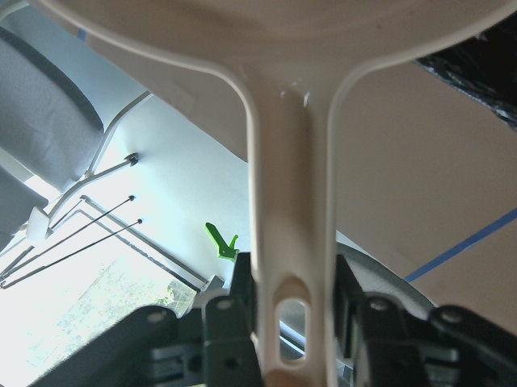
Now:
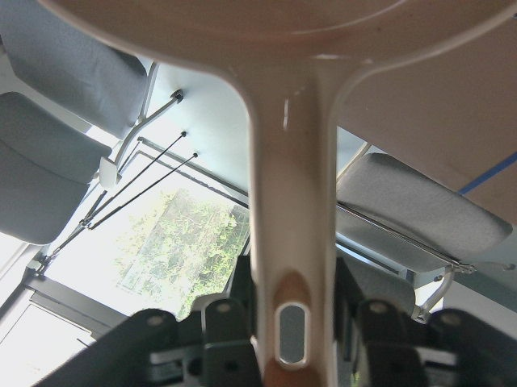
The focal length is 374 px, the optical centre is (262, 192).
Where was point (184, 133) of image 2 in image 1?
[132, 197]
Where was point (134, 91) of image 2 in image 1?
[86, 145]
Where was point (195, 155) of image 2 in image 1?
[140, 221]
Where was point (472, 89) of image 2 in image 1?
[424, 174]
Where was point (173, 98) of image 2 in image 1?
[126, 160]
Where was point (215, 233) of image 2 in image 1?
hidden
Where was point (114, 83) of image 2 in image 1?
[66, 134]
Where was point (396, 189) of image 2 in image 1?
hidden
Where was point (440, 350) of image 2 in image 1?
on the gripper
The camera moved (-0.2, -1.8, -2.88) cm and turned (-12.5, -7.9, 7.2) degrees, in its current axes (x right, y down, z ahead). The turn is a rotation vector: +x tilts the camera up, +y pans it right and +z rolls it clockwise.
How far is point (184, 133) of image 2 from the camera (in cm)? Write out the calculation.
Match in image 1: (132, 197)
Lens distortion: small
Without the rotation = (132, 197) rotated by (12.5, 7.9, -7.2) degrees = (182, 129)
Parallax in y = 129 - 133 = -4 px, too small to triangulate
Depth ~ 188.2 cm
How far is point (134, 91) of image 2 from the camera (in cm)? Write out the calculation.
Match in image 1: (86, 145)
Lens distortion: small
Without the rotation = (86, 145) rotated by (12.5, 7.9, -7.2) degrees = (130, 83)
Parallax in y = 83 - 91 = -8 px, too small to triangulate
Depth ~ 117.5 cm
